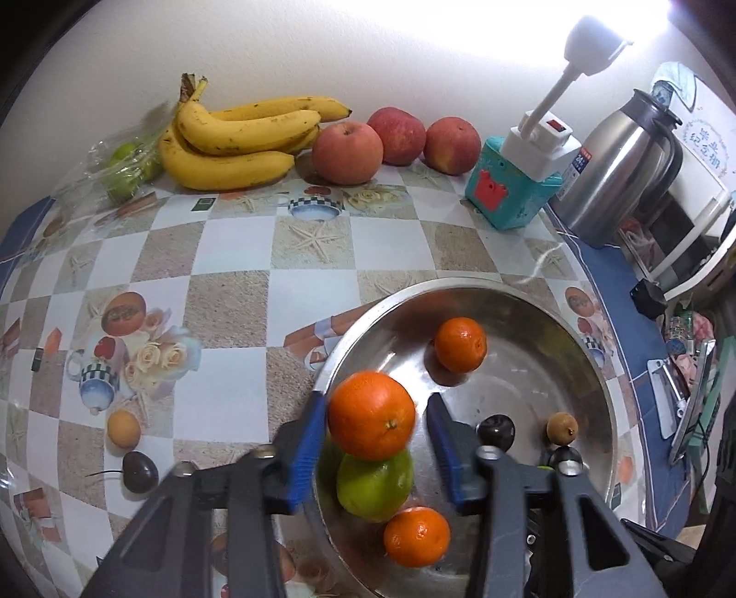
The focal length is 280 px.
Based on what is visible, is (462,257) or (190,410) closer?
(190,410)

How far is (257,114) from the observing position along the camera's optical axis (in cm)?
21.9

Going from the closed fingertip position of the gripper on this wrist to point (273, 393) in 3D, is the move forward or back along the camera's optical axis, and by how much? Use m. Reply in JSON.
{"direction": "forward", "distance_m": 0.030}

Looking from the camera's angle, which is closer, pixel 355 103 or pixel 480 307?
pixel 480 307

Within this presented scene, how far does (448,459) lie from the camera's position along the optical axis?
0.076 meters

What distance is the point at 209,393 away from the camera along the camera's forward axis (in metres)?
0.152

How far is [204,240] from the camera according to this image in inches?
7.86

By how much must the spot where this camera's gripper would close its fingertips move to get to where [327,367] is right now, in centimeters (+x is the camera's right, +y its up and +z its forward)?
(-2.3, 1.3, 1.2)

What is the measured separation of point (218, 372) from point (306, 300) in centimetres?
7.8

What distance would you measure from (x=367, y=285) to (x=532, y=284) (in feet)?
0.543

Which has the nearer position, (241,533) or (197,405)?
(241,533)

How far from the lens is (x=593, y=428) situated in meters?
0.164

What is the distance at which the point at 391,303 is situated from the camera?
0.546 ft

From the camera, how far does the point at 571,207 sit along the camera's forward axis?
1.030 ft

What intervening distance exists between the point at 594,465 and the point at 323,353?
0.227 metres

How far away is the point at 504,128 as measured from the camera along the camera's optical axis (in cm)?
32.1

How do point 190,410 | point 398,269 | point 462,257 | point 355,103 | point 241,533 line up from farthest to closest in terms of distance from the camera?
point 355,103 → point 462,257 → point 398,269 → point 190,410 → point 241,533

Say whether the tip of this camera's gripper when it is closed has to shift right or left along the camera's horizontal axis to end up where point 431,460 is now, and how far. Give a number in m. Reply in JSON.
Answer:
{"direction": "right", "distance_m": 0.036}

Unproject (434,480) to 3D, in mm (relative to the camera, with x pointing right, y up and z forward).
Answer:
(37, -96, 152)

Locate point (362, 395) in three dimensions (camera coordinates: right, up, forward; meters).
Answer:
(-0.004, -0.026, 0.102)

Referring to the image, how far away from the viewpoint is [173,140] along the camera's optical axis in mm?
195

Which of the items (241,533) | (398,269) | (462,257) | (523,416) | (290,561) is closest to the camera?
(241,533)

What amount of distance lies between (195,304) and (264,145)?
163 mm

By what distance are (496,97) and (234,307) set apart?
0.429m

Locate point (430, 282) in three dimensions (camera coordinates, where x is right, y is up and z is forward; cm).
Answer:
(3.7, 2.7, 18.1)

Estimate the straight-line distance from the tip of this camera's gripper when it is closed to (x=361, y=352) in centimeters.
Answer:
3.4

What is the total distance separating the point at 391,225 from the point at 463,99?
25.3 centimetres
